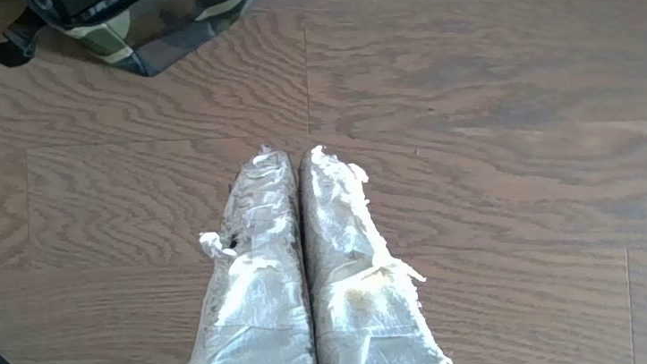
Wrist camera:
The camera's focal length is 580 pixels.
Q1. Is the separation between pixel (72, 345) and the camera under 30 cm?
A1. nope

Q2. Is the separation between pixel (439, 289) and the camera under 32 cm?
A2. nope

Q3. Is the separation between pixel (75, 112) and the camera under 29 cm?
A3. nope

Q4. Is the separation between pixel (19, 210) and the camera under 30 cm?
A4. nope

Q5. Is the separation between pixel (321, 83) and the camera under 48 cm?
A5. nope

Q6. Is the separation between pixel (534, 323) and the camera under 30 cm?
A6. nope

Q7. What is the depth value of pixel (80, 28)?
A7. 45.5 cm

